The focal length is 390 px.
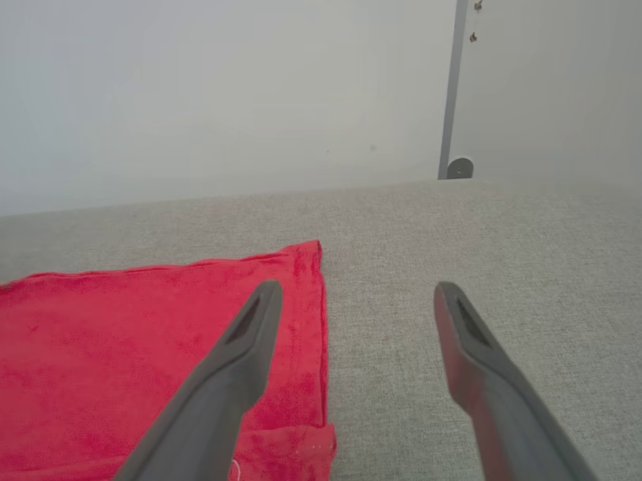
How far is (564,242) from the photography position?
28.8 centimetres

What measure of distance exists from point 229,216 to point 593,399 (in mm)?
294

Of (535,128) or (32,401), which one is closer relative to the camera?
(32,401)

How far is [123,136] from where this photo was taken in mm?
539

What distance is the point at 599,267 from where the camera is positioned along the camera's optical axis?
0.262 meters

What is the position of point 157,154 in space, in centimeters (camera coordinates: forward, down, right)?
(55.7, -12.2, -22.8)

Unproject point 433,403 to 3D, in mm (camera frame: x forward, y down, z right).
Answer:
(198, 84, 58)

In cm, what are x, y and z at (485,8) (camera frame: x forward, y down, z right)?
(44.5, -28.6, 20.1)

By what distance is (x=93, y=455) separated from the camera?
19.2 centimetres

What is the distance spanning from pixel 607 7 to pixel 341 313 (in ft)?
1.734

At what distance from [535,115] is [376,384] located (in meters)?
0.505

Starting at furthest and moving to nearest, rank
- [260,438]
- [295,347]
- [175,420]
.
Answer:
1. [295,347]
2. [260,438]
3. [175,420]

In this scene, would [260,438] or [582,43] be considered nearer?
[260,438]

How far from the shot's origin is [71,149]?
0.549m

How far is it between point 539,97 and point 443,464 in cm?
52.4

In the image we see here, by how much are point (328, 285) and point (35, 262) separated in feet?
0.768

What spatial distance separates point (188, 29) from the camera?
1.492 feet

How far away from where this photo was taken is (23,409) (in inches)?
8.43

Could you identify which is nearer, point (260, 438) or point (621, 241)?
point (260, 438)

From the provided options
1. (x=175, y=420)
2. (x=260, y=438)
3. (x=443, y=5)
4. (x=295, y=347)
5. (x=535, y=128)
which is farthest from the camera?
(x=535, y=128)

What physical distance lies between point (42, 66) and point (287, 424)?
525 millimetres

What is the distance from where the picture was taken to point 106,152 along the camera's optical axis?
21.79 inches

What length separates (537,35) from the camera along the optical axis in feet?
1.526
